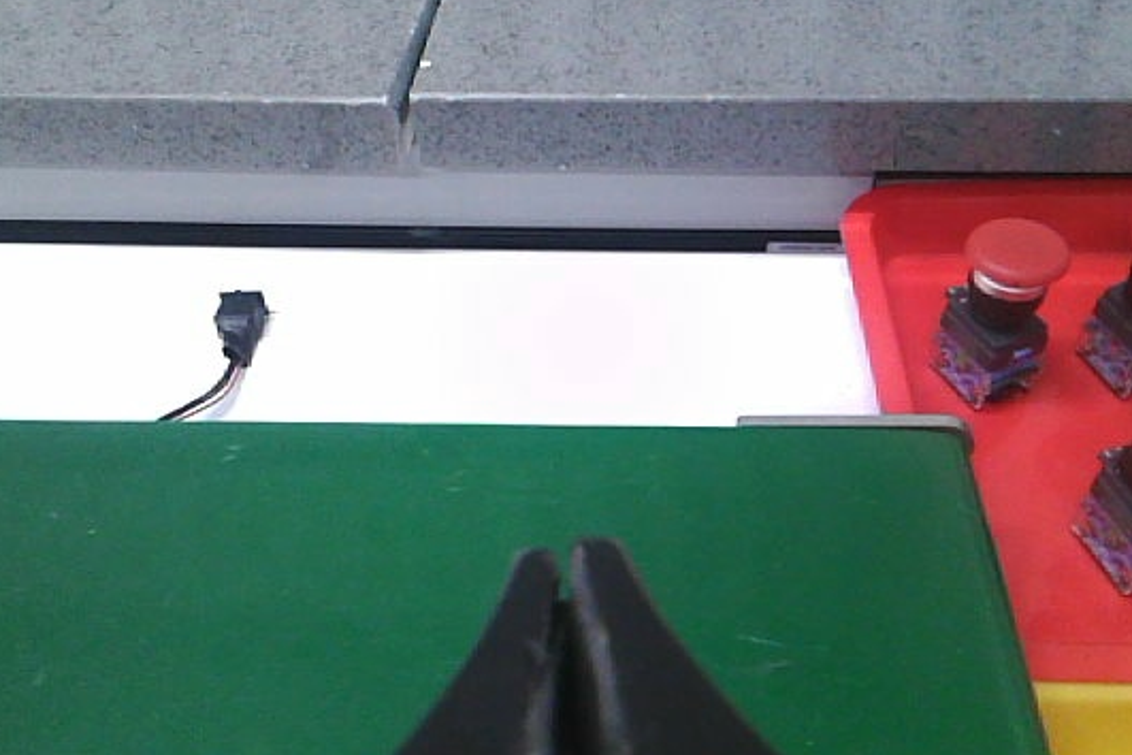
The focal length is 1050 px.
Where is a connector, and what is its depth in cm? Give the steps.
Location: (239, 318)
Opposite edges: (230, 358), (248, 292)
Size in the image = sqrt((248 - 230)^2 + (358 - 292)^2) = 68 px
Physical size ≈ 3.3 cm
Distance = focal length * physical size / size in the image = 1050 * 3.3 / 68 = 51.0 cm
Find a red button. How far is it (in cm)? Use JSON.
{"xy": [1017, 250], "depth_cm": 40.3}
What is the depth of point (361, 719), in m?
0.294
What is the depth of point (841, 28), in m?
0.494
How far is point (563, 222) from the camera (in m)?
0.538
